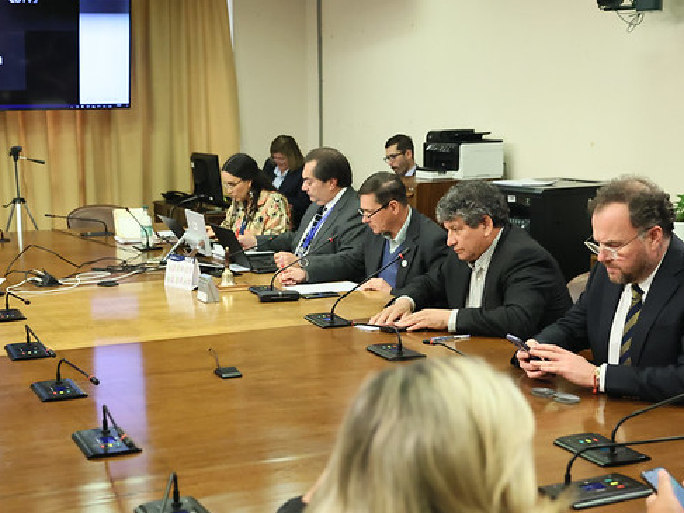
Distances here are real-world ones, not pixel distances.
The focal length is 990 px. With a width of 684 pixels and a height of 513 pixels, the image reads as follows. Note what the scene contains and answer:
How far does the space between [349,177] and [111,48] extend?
3083mm

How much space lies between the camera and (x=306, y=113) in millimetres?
8845

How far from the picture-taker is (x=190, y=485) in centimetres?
203

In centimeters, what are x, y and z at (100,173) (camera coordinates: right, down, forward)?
(-202, -69, 820)

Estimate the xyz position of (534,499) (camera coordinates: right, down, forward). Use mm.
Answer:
(216, 274, 1119)

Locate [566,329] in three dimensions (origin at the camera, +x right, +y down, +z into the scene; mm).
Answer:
(729, 239, 3257)

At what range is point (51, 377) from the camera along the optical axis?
2875 mm

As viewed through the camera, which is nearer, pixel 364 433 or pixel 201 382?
pixel 364 433

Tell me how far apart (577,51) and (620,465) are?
4.02m

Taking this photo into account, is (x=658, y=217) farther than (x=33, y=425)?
Yes

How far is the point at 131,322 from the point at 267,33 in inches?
215

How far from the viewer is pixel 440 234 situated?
169 inches

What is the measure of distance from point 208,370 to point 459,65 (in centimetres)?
431

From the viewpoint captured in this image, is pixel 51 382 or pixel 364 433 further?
pixel 51 382

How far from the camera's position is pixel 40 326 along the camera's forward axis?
3.55m

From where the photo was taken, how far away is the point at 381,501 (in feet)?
3.47

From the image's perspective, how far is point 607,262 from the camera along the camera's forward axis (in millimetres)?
2934

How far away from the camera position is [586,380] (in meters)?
2.68

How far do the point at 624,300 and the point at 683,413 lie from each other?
59cm

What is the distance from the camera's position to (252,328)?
3.56 metres

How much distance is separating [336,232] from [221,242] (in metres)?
0.62

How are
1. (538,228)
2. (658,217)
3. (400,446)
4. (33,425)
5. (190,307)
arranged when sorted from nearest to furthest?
(400,446) < (33,425) < (658,217) < (190,307) < (538,228)

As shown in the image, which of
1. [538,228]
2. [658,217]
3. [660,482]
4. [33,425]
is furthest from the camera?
[538,228]
